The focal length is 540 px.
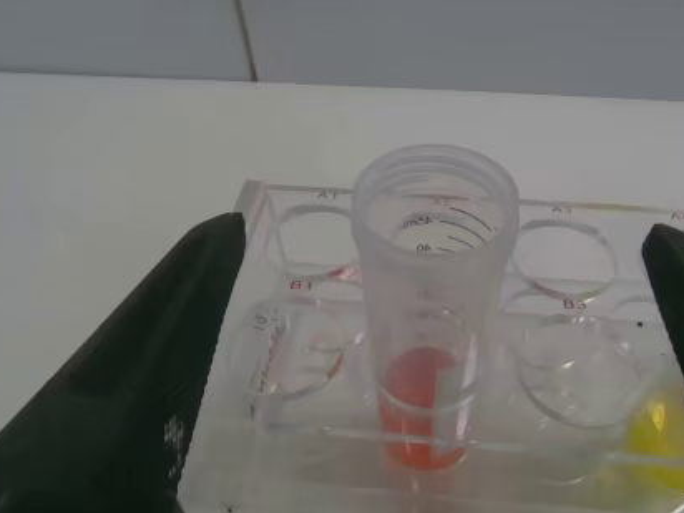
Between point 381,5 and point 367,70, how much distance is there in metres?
0.040

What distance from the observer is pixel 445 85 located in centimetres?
33.2

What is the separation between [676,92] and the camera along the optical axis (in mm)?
307

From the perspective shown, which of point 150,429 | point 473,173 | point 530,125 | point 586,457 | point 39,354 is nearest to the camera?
point 150,429

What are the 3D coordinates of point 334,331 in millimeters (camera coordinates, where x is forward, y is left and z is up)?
(223, 2, -31)

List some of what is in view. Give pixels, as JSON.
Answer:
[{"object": "clear tube rack", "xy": [286, 392]}]

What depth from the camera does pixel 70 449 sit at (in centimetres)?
7.0

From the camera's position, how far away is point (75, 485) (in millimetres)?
66

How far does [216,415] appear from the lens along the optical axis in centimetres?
20.6

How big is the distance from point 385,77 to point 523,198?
0.123 metres

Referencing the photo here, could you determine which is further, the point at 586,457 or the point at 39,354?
the point at 39,354

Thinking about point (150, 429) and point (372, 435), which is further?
point (372, 435)

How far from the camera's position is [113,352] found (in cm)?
8.4

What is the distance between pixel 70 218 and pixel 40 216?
0.052 feet

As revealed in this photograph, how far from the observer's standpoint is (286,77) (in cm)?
34.7

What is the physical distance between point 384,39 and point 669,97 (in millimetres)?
178

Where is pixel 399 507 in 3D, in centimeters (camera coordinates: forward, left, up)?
(17.8, -1.9, -8.4)

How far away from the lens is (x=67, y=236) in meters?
0.279
